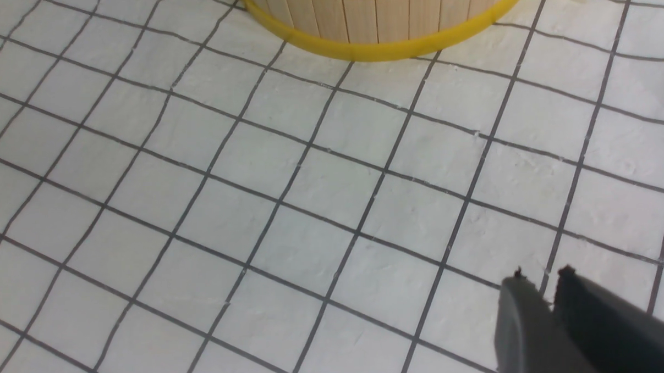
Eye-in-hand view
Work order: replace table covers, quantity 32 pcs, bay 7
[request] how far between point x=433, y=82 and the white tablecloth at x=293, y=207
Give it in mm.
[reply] 114
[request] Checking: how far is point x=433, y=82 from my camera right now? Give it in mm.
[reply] 302
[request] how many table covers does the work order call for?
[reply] 32 pcs
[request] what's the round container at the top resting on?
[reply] It's sitting on a white cloth with a dark grid pattern.
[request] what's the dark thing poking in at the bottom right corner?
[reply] It looks like part of the gripper, with dark jaws.
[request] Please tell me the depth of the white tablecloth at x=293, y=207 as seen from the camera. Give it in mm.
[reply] 281
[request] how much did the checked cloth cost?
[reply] can't tell from the photo
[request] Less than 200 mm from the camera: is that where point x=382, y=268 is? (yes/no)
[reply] no
